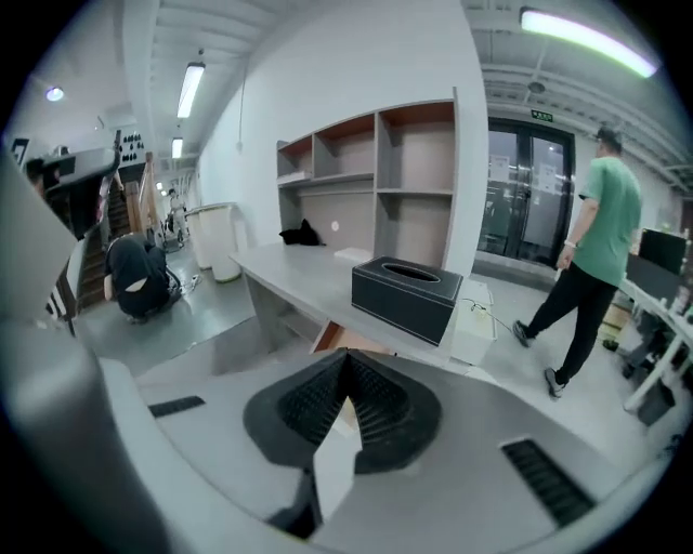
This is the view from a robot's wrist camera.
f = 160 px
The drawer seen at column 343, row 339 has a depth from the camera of 0.457 metres.
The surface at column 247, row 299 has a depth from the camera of 1.179 metres.
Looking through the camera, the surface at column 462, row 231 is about 0.537 metres away.
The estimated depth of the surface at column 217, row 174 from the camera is 1.947 metres.
